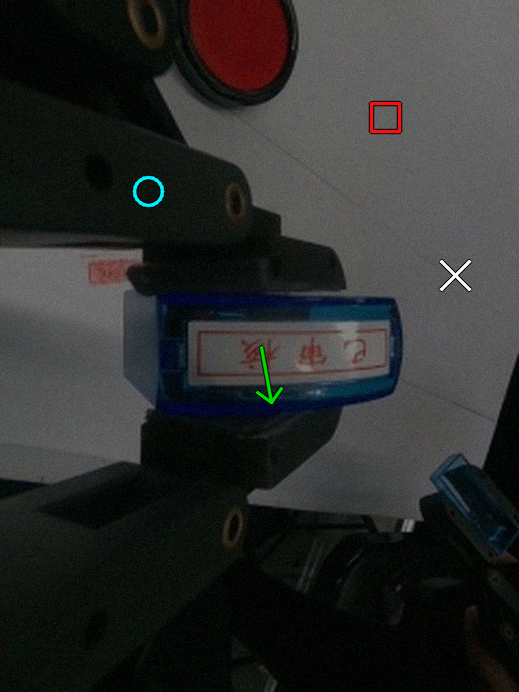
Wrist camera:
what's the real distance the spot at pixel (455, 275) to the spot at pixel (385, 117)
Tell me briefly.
I get 14.3 cm.
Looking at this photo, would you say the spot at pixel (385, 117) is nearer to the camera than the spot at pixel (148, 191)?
No
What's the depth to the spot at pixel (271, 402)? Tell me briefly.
About 9.7 cm from the camera.
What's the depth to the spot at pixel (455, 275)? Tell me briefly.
Looks like 37.4 cm.
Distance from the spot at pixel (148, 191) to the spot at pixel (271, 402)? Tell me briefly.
Best guess: 5.2 cm.
